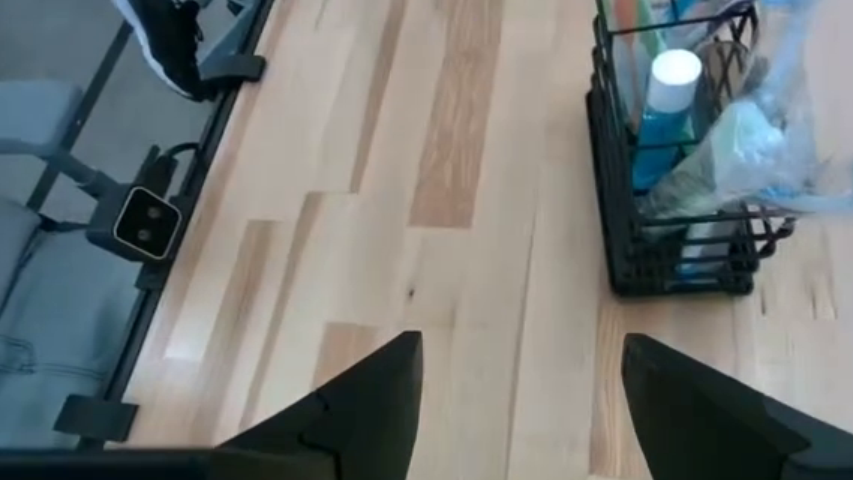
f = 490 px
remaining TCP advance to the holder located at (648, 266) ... 0.15 m
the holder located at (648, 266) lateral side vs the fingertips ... right
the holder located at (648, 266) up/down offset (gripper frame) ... down by 0.03 m
